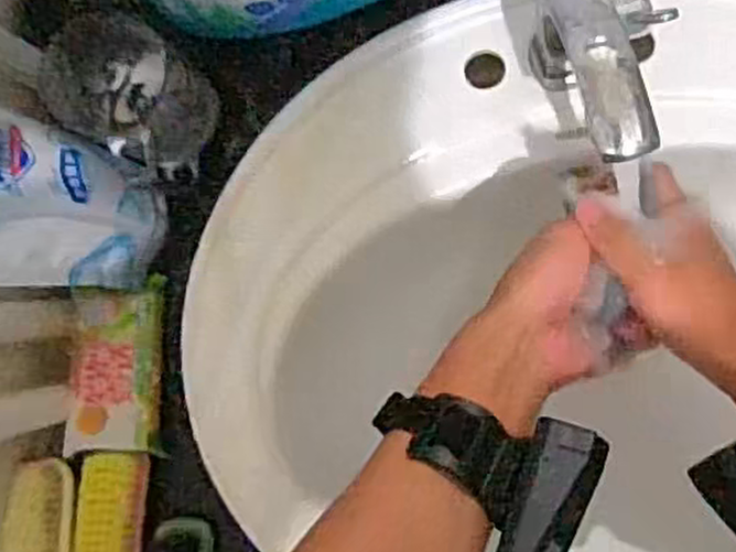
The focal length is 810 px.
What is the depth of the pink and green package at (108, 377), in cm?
52.4
